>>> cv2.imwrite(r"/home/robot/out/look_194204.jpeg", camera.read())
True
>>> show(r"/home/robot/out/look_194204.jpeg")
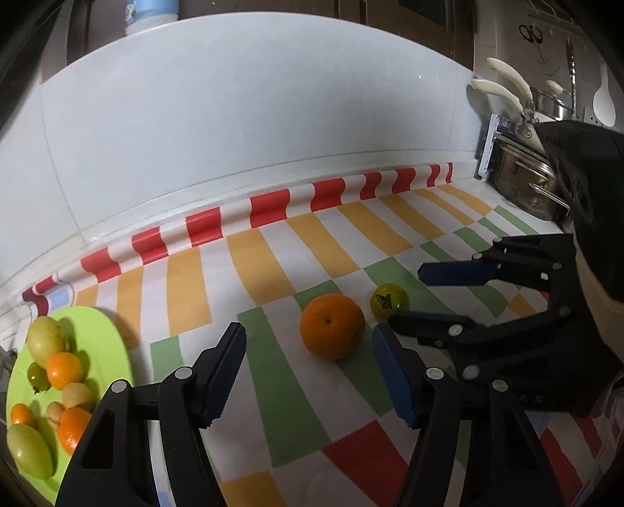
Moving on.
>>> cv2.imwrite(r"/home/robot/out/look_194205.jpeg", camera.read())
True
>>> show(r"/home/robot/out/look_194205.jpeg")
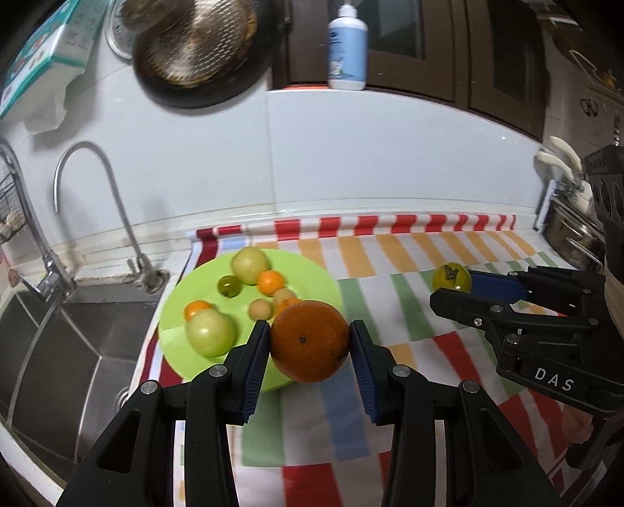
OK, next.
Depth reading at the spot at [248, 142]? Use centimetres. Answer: 32.1 cm
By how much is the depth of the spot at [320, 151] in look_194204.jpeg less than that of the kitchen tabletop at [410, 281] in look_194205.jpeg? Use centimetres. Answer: 4.8 cm
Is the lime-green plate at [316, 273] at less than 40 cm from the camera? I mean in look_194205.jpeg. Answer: yep
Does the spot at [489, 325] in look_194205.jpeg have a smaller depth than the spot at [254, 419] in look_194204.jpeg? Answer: yep
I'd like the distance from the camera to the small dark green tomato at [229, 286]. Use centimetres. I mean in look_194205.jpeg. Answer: 28.7 cm
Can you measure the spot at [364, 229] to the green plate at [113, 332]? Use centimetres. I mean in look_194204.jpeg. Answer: 26.7 cm
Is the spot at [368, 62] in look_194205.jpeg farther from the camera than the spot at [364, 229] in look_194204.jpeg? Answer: yep
